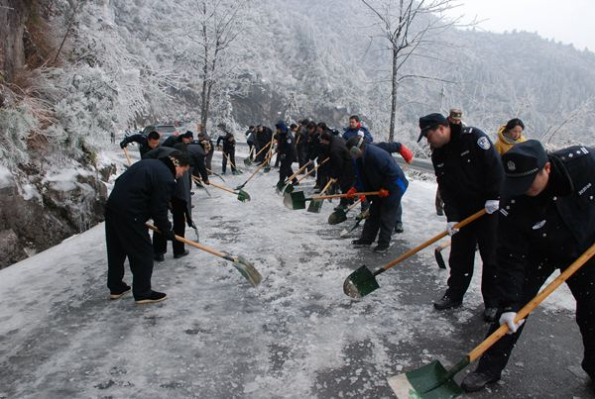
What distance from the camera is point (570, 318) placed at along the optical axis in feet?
11.6

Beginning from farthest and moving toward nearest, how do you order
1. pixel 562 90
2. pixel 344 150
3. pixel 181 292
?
pixel 562 90, pixel 344 150, pixel 181 292

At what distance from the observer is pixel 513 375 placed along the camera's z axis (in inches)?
108

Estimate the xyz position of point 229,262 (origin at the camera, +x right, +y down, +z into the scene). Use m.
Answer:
(-0.85, 0.80, 4.92)

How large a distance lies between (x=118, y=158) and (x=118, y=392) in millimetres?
11820

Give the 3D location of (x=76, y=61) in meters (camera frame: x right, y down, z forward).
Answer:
(-4.79, -2.99, 8.51)

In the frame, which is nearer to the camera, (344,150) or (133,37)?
(344,150)

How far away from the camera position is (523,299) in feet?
8.29

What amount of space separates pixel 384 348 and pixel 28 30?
8.32 metres

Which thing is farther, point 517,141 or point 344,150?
point 344,150

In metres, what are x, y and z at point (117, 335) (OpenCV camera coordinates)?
(-1.50, 1.14, 3.28)

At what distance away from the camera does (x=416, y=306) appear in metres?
3.82

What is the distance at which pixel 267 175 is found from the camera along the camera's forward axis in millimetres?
12648

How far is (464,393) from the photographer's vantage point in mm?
2572

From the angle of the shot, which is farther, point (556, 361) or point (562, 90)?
point (562, 90)

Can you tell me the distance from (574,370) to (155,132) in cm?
600

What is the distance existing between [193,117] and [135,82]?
27.0 meters

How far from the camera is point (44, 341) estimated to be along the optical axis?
317 cm

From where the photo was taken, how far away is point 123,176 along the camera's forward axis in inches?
143

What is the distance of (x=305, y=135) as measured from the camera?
38.9 feet

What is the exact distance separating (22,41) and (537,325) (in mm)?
8476

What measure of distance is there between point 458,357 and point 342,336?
0.90m

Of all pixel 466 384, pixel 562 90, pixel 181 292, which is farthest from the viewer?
pixel 562 90
